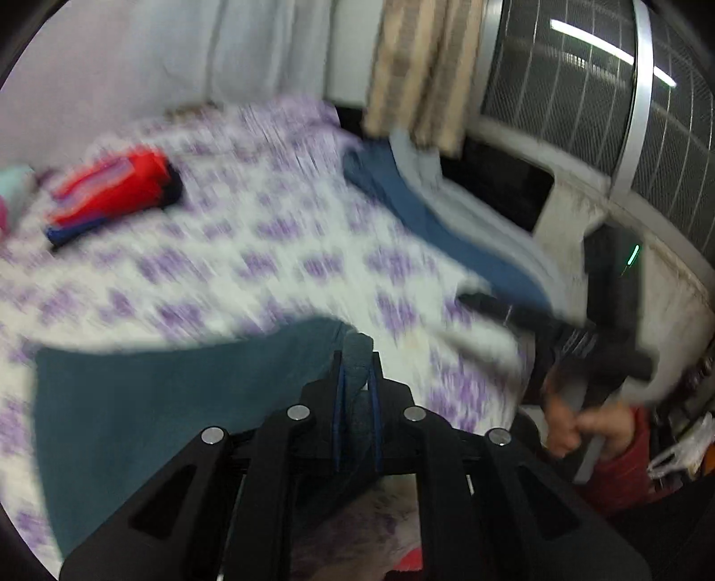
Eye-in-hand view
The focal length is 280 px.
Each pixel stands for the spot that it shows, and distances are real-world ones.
the point at [542, 291]–the point at [273, 121] distance: 80 cm.
measured depth of the point at [464, 446]: 7 cm.
distance camera to the point at [542, 291]: 33 cm.
the point at [447, 126] range from camera: 63 cm.
depth of the point at [429, 418]: 7 cm.
the point at [339, 385] observed depth: 9 cm.
the point at [273, 121] range from camera: 67 cm.
lens-to-point at [178, 469] distance: 5 cm.
